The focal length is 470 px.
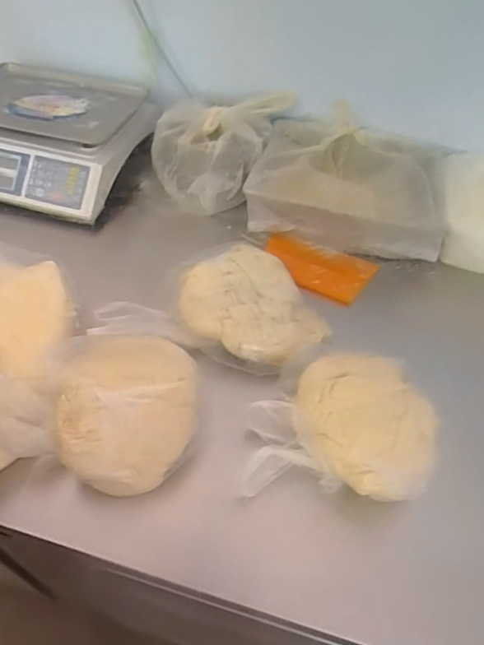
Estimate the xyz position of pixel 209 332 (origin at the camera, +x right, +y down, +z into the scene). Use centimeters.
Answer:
(-4.5, 1.4, 65.0)

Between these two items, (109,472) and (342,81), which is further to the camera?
(342,81)

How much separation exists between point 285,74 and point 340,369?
768 mm

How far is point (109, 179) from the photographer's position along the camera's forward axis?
853mm

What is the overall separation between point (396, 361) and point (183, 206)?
0.489 metres

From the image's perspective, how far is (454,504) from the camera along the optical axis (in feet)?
2.302

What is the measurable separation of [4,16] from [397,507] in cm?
143.0

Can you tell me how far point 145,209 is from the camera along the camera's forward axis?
90.1 cm

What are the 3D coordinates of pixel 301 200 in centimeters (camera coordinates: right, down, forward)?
(9.5, -19.4, 74.6)

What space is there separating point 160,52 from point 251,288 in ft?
1.866

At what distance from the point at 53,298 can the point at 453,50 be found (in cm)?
91.8

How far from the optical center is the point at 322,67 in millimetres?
1025

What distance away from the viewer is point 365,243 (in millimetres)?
795

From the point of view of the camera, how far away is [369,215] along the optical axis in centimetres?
74.1

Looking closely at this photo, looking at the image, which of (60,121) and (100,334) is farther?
(60,121)

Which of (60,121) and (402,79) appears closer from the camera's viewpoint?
(60,121)

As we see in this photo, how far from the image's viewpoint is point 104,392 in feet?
1.690

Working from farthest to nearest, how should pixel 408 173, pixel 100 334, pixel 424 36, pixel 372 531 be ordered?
pixel 424 36
pixel 408 173
pixel 372 531
pixel 100 334

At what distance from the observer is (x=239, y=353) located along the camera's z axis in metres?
0.630

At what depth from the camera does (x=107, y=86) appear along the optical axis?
96.2 centimetres

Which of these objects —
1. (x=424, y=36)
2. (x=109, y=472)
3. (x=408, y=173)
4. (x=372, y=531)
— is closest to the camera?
(x=109, y=472)

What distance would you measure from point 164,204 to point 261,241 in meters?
0.205

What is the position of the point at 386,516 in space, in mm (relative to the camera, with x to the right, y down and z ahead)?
(221, 297, 721)
